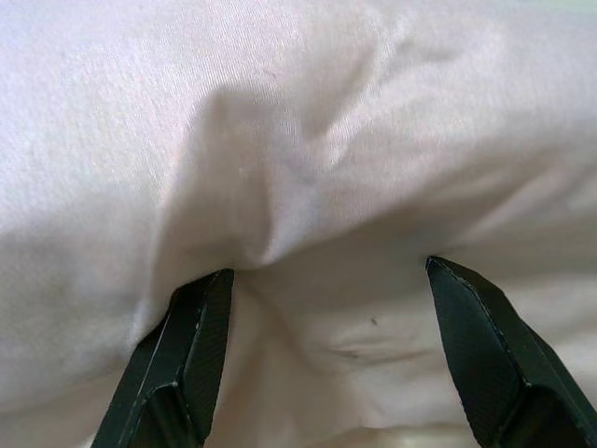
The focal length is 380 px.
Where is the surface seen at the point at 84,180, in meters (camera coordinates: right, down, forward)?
(-0.036, -0.007, 0.063)

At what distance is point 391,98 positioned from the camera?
0.248 feet

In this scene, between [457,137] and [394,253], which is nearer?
[457,137]

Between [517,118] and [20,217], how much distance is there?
9.4 cm

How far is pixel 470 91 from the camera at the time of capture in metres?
0.077

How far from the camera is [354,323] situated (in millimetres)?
120

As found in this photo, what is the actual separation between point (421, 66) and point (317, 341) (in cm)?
8.9

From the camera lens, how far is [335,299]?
114 millimetres

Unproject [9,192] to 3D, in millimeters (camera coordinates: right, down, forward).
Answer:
(-46, -4, 60)

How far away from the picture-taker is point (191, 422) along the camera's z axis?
7.0cm

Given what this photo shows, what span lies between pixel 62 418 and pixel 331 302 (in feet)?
0.239

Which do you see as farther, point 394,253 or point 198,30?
point 394,253

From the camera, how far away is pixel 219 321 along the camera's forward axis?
3.28 inches

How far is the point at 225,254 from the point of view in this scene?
83 mm

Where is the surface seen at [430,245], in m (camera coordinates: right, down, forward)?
(0.035, 0.007, 0.100)

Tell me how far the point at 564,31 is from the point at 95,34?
9.6 centimetres

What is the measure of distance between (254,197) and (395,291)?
5.9 cm

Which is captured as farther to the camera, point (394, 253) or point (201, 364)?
point (394, 253)

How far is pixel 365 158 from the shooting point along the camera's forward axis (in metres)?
0.076

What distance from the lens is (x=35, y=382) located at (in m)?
0.073
